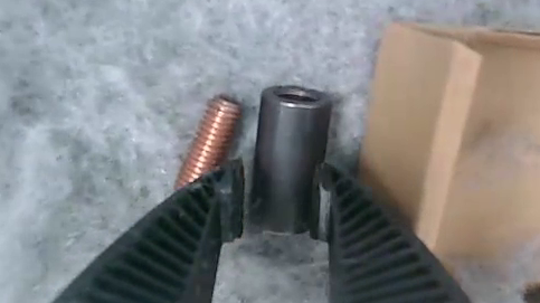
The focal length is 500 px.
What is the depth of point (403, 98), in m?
0.119
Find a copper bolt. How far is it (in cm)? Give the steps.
Pixel: (206, 142)
Edge pixels: (193, 139), (228, 153)
Apparent size = √((228 − 193)² + (153 − 139)²) = 38 px
True size ≈ 1.0 cm
Depth = focal length × true size / apparent size = 500 × 1.0 / 38 = 13.2 cm
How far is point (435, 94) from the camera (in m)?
0.103
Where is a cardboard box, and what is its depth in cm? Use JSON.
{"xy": [417, 131], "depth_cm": 11.0}
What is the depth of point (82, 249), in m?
0.133
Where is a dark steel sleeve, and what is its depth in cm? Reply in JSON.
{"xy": [289, 159], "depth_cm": 12.3}
